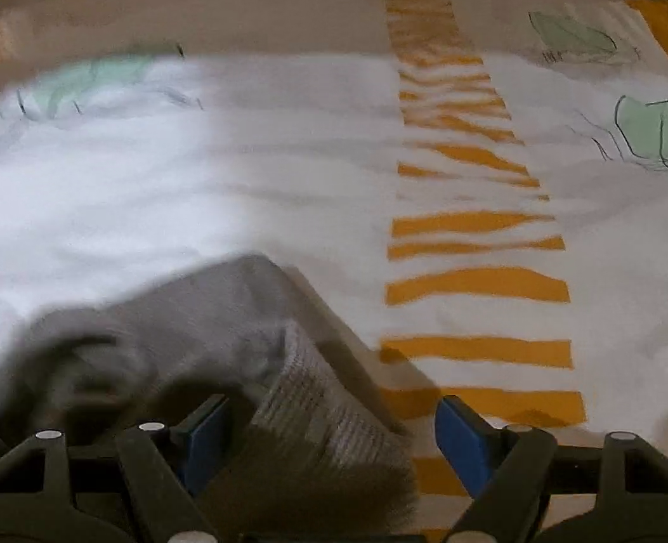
Tell me if the surface at (622,250) is beyond 12 cm from the camera. Return a boolean.
true
Where along the depth axis is the surface at (398,377), counting from the camera?
The surface at (398,377) lies at roughly 19.9 cm from the camera.
Give a pixel on the sheet, and its distance along the optical axis in centimetres.
(519,184), 28.9 cm
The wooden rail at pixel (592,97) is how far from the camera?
I'd need a view that shows the wooden rail, and this one doesn't.
